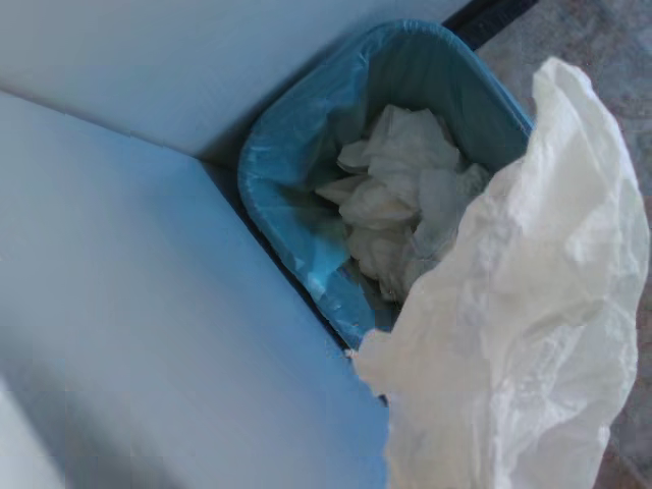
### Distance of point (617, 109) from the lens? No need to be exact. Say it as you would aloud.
ninety-six centimetres

